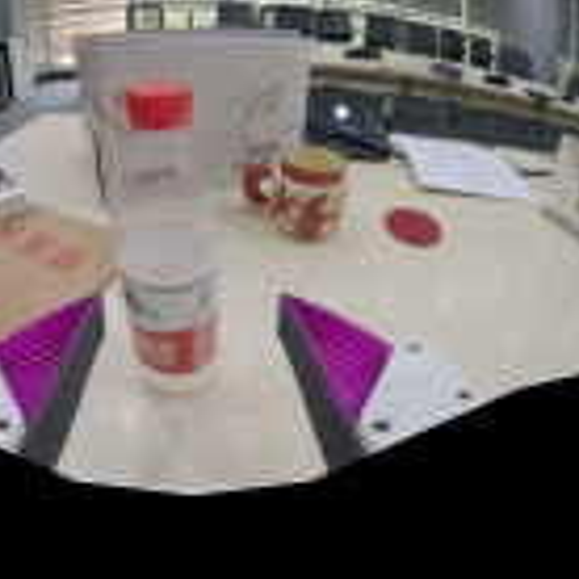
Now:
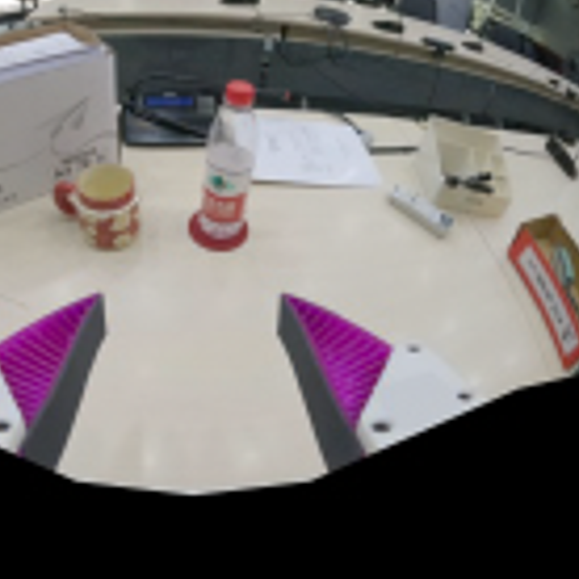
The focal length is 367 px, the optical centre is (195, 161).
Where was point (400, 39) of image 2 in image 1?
[508, 93]
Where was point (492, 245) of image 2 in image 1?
out of view
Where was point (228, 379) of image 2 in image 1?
[459, 366]
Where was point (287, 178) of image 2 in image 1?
[461, 188]
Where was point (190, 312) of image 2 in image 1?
[410, 302]
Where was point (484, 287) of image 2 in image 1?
out of view
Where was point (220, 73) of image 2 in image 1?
hidden
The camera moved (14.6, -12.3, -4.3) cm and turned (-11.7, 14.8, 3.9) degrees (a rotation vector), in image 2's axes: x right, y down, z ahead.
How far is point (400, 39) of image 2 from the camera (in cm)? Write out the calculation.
Match in image 1: (508, 93)
Lens distortion: too large to triangulate
Depth by eye ≈ 176.1 cm
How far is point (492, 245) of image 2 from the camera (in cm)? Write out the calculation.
Match in image 1: out of view, so can't triangulate
Depth by eye ≈ 52.0 cm
